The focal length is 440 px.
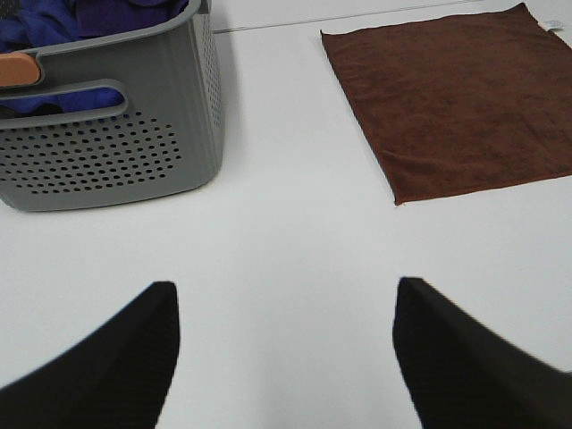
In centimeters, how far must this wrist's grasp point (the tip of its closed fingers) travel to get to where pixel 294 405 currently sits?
25.2

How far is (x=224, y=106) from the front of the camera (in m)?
0.57

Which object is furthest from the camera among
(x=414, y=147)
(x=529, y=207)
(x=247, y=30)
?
(x=247, y=30)

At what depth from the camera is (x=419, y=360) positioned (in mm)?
103

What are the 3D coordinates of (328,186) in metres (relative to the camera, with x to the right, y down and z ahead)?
(0.048, -0.009, 0.479)

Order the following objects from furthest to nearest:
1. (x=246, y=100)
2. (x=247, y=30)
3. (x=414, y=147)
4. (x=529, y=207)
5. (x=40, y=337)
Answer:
1. (x=247, y=30)
2. (x=246, y=100)
3. (x=414, y=147)
4. (x=529, y=207)
5. (x=40, y=337)

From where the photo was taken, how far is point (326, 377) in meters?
0.35

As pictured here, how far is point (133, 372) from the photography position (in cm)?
8.8

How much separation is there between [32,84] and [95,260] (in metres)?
0.18

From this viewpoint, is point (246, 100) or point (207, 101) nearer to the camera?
point (207, 101)

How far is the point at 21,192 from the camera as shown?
0.43 metres

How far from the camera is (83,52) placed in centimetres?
31.7

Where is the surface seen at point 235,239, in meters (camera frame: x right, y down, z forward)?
(-0.049, 0.044, 0.440)

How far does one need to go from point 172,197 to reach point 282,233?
13.1cm

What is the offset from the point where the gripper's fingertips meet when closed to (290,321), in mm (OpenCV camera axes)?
(6, 77, 260)

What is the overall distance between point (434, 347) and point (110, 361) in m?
0.07

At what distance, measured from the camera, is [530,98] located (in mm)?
552

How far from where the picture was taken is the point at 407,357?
0.364 feet

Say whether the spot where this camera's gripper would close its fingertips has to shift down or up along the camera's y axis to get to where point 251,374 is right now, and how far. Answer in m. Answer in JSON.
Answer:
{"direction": "down", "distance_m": 0.111}

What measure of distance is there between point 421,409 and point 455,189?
39.4 centimetres

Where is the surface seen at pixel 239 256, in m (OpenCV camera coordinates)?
(-0.044, 0.059, 0.426)

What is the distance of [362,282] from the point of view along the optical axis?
0.40 m

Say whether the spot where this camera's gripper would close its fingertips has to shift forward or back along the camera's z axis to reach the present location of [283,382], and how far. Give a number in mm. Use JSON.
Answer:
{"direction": "forward", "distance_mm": 228}

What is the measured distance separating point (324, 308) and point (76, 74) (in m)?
0.27

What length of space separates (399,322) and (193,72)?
1.006 feet

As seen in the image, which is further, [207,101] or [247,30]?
[247,30]

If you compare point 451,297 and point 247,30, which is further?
point 247,30
